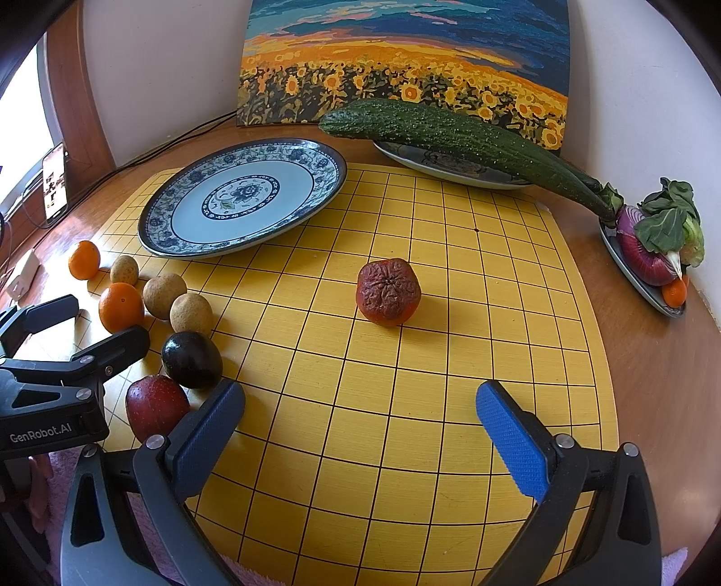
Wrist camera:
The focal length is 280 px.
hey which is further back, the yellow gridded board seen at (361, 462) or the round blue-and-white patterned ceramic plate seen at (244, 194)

round blue-and-white patterned ceramic plate

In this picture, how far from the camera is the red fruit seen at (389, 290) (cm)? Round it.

11

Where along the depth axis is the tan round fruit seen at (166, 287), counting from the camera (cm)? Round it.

12

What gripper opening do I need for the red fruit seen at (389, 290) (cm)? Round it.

3

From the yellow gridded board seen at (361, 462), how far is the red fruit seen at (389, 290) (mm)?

71

